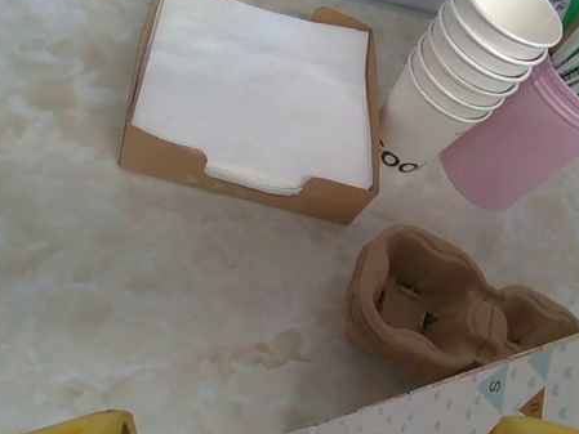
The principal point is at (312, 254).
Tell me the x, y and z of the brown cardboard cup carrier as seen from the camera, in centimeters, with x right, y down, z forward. 10.3, 3.9, 41.7
